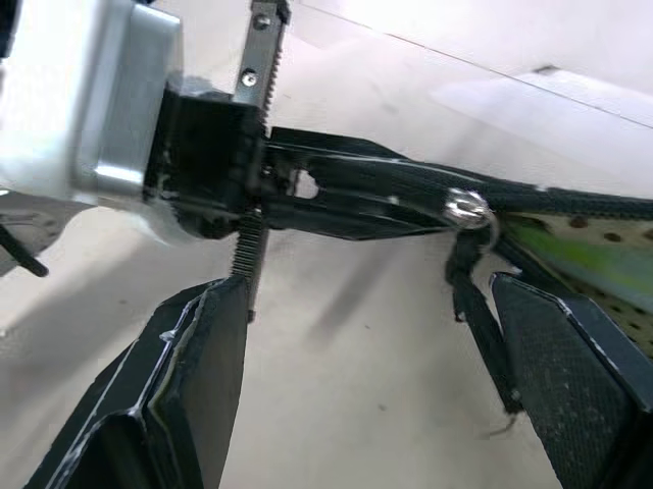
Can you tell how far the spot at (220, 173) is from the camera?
0.112 meters
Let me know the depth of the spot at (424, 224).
0.120 meters
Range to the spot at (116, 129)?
0.090 meters
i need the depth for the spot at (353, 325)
0.183 meters
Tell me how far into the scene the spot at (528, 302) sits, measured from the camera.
0.083 meters
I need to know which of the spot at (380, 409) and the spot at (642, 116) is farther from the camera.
the spot at (642, 116)
